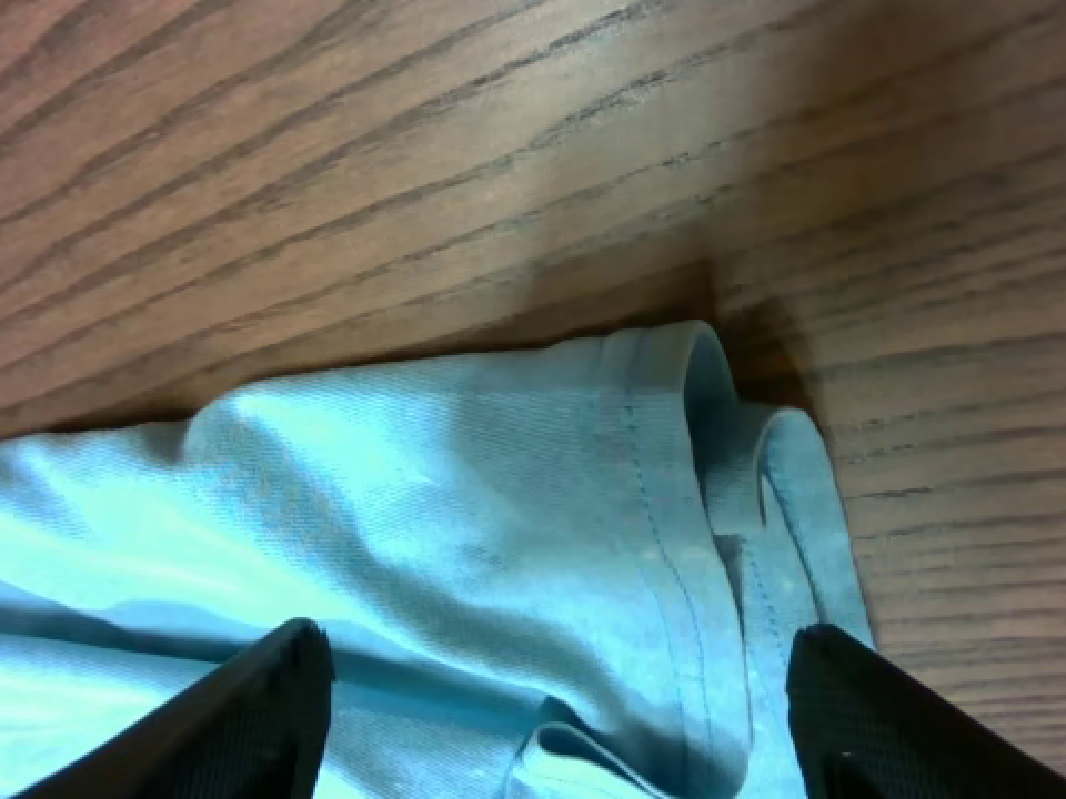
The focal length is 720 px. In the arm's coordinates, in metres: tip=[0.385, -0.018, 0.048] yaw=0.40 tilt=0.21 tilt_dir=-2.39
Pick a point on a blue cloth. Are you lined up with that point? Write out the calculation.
Blue cloth: at (547, 524)
Spot straight below the gripper: (594, 514)
Error right in the picture: about -0.010 m
Error up in the picture: about -0.008 m
Picture right, in the arm's axes = (cos(yaw), sin(yaw)) = (cos(0.40), sin(0.40)) = (0.921, 0.389)
Picture up, in the arm's axes = (-sin(yaw), cos(yaw)) = (-0.389, 0.921)
Move = error right * picture right + error up * picture up = -0.010 * (0.921, 0.389) + (-0.008) * (-0.389, 0.921) = (-0.006, -0.011) m
New position = tip + move = (0.385, -0.018) + (-0.006, -0.011) = (0.379, -0.029) m
Distance to move = sqrt((-0.006)^2 + (-0.011)^2) = 0.013 m
Lined up (within 0.02 m)? 0.013 < 0.02, so yes
